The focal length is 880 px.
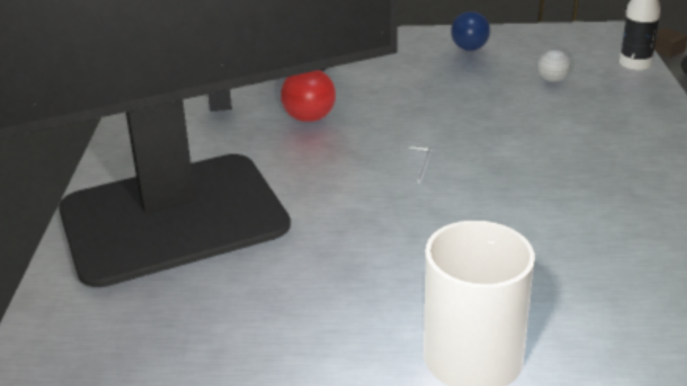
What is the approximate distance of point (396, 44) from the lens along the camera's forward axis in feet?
3.090

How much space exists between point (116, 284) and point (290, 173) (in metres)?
0.248

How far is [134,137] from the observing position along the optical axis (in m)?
0.880

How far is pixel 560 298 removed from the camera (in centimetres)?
82.3

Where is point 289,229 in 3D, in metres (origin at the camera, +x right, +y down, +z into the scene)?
(-0.056, 0.038, 0.920)

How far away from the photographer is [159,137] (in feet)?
2.926

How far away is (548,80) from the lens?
1.176 m

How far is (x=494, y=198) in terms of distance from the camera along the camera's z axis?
959 millimetres

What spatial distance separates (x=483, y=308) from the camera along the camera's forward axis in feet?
2.234

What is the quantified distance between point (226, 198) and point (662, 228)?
454 mm

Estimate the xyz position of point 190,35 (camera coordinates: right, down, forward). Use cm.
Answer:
(-14.7, -15.2, 83.7)

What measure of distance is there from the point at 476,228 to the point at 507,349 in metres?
0.100

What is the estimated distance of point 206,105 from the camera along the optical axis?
1150mm
